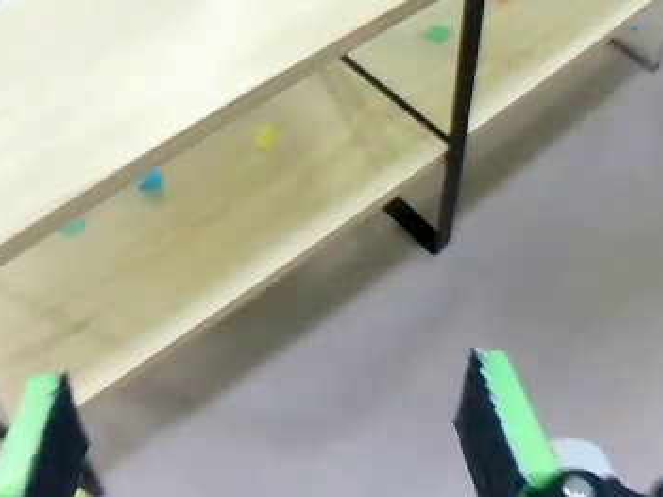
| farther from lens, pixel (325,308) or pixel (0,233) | pixel (325,308) |
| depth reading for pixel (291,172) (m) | 0.543 |
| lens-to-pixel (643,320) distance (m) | 0.632 |
